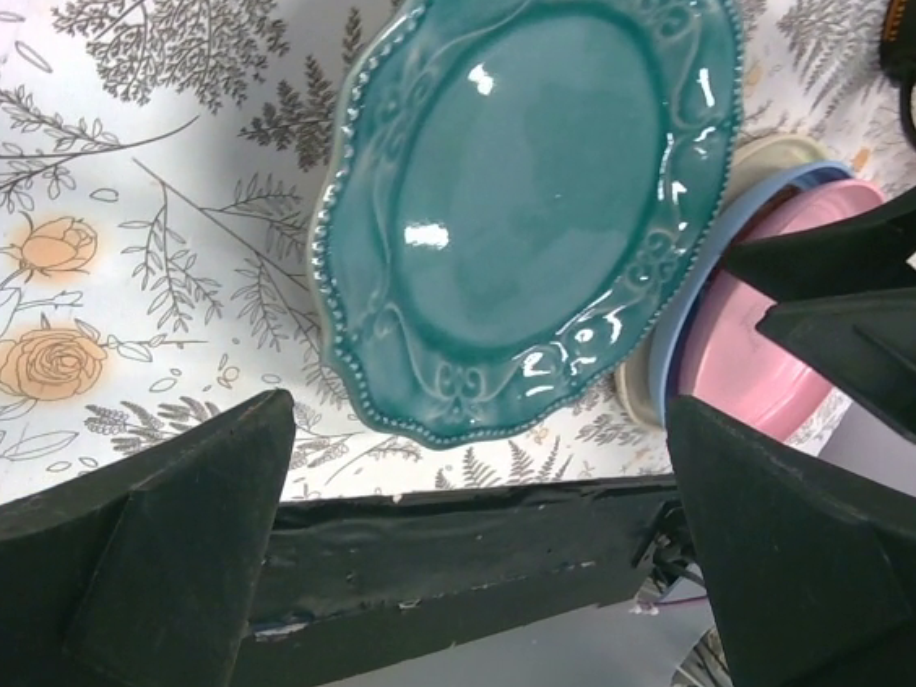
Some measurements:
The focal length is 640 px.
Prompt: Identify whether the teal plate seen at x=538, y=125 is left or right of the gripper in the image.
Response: Right

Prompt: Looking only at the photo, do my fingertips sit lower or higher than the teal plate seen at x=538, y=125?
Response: Lower

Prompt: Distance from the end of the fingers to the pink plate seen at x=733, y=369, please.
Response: Around 31.4 centimeters

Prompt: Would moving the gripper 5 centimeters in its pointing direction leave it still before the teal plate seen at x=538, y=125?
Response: Yes

